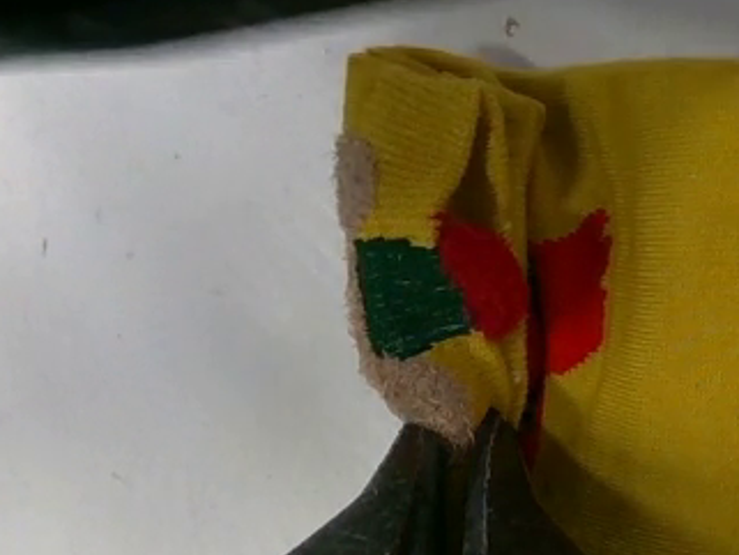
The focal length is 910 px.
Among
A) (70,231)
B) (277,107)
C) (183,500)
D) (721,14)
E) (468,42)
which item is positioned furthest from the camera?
(70,231)

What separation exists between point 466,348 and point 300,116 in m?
0.071

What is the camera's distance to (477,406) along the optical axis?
135 mm

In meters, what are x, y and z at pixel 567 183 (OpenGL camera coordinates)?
(0.030, 0.015, -0.137)

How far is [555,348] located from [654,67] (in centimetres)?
4.4

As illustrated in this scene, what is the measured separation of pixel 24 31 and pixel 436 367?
77mm

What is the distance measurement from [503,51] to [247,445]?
9.9 cm

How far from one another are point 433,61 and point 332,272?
0.169 ft

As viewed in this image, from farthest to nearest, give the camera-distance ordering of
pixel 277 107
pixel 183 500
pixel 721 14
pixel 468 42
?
pixel 183 500, pixel 277 107, pixel 468 42, pixel 721 14

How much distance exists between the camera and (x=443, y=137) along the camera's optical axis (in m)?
0.132

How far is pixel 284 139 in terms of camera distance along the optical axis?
18.7 cm

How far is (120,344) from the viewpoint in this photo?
0.733 feet

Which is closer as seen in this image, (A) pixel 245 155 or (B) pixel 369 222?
(B) pixel 369 222

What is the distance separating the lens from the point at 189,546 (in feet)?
0.692

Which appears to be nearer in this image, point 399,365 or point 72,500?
point 399,365

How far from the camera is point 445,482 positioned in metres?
0.110

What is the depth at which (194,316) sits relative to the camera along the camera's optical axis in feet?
0.676

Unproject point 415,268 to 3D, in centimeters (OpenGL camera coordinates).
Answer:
(0.7, 0.1, -13.2)

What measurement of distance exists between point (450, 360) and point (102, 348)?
0.398ft

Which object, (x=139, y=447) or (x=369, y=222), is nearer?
(x=369, y=222)

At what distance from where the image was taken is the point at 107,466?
0.230 m

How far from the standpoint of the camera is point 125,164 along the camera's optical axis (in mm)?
219

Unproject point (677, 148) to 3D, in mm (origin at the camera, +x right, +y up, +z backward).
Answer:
(44, 19, -126)
